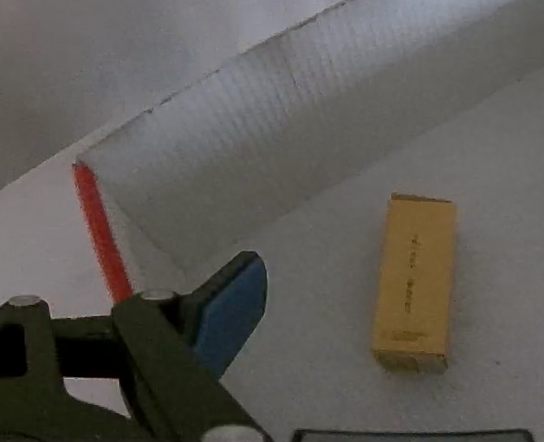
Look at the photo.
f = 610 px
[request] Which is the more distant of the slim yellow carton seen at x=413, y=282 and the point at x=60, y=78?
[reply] The point at x=60, y=78.
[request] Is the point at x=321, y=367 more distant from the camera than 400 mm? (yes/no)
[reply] No.
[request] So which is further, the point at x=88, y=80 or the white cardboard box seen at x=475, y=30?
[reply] The point at x=88, y=80.
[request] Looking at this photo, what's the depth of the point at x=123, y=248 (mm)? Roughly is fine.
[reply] 214 mm.
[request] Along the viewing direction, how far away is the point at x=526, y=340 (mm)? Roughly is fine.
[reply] 240 mm.
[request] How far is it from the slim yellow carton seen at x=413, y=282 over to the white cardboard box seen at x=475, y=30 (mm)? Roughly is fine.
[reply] 117 mm.
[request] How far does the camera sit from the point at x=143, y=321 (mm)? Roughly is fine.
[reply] 99 mm.
